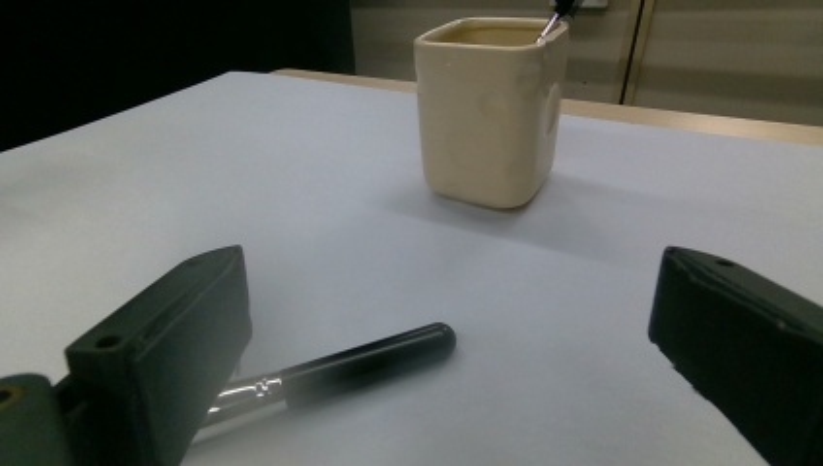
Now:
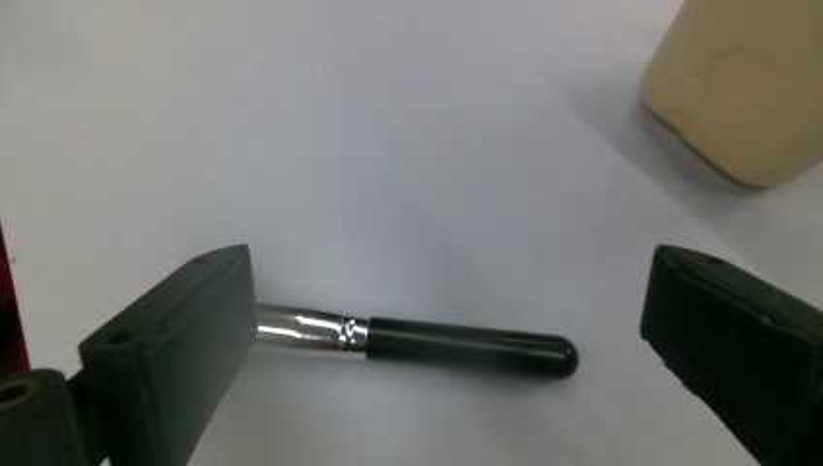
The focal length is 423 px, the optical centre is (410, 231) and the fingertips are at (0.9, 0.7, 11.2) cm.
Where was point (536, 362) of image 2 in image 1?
[429, 343]
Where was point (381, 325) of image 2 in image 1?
[294, 370]
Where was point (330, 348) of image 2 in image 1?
[253, 408]
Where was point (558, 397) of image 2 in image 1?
[455, 371]
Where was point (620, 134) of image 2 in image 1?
[426, 212]
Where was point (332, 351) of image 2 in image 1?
[254, 410]
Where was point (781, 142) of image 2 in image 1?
[505, 171]
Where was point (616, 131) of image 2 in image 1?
[422, 211]
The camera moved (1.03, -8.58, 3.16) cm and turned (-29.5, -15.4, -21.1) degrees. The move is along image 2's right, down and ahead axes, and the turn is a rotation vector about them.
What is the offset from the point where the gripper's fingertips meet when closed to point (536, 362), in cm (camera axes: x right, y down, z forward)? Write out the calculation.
In image 1: (429, 343)
Lens distortion: small
Corrected for the turn = (429, 343) rotated by (29.5, 15.4, 21.1) degrees = (544, 146)
Shift in y = 146 - 362 = -216 px
Pixels from centre = 146 - 231 = -85 px
Depth = (focal length × move down - pixels from centre × move ahead) / shift = (423 × (-8.58) - (-85) × 3.16) / (-216) = (-3629.34 - (-268.6)) / (-216) = -3360.74 / (-216) = 15.6 cm
Right of the camera = (x - centre x) × depth / focal length = (536 - 410) × 15.6 / 423 = 4.6 cm
Down from the camera = (y - centre y) × depth / focal length = (362 - 231) × 15.6 / 423 = 4.8 cm
Offset = (right, down, depth) - fingertips = (4.6, 4.8, 15.6) - (0.9, 0.7, 11.2) = (3.7, 4.1, 4.4) cm
Is that point where the fingertips would close? no
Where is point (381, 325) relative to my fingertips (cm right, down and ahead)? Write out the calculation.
In image 1: (294, 370)
Lens distortion: small
Corrected for the turn = (294, 370) rotated by (29.5, 15.4, 21.1) degrees = (411, 121)
Shift in y = 121 - 325 = -204 px
Pixels from centre = 121 - 231 = -110 px
Depth = (focal length × move down - pixels from centre × move ahead) / shift = (423 × (-8.58) - (-110) × 3.16) / (-204) = (-3629.34 - (-347.6)) / (-204) = -3281.74 / (-204) = 16.1 cm
Right of the camera = (x - centre x) × depth / focal length = (381 - 410) × 16.1 / 423 = -1.1 cm
Down from the camera = (y - centre y) × depth / focal length = (325 - 231) × 16.1 / 423 = 3.6 cm
Offset = (right, down, depth) - fingertips = (-1.1, 3.6, 16.1) - (0.9, 0.7, 11.2) = (-2.0, 2.9, 4.9) cm
Is that point where the fingertips would close? no
